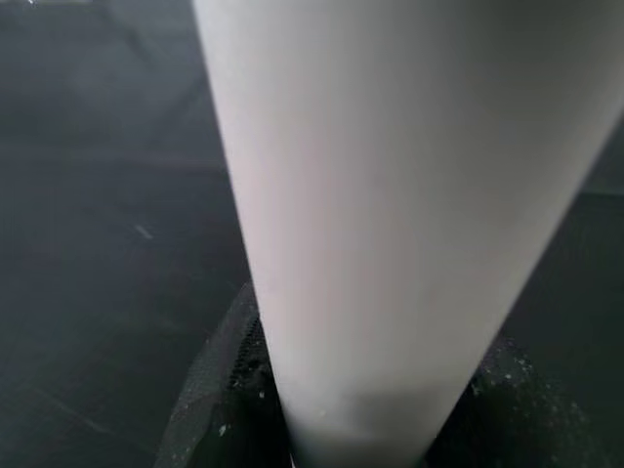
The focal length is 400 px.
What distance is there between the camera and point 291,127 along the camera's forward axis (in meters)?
0.039

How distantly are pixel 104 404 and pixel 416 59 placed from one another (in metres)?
0.149

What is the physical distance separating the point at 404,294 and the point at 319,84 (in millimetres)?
26

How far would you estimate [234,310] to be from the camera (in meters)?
0.073

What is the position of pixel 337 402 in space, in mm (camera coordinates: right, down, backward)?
(4, 23, -54)

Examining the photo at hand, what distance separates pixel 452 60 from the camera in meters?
0.032

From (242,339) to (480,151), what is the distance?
4.7 cm

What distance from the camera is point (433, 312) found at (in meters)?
0.048

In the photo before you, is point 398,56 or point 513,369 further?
point 513,369

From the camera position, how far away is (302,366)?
0.053 meters

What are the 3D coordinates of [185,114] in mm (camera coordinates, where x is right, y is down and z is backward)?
(-97, -91, -299)

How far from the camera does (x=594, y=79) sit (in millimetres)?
30

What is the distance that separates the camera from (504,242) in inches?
1.64

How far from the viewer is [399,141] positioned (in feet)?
0.122

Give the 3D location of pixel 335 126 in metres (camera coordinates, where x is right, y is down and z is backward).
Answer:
(0.002, -0.010, -0.036)

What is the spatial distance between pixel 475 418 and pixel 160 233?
0.177 metres

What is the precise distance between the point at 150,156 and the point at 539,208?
252 millimetres

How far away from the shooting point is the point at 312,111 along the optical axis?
3.6 centimetres

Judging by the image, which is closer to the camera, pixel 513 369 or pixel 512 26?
pixel 512 26

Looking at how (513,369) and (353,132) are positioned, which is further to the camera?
(513,369)

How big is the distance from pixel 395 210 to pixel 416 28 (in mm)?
17
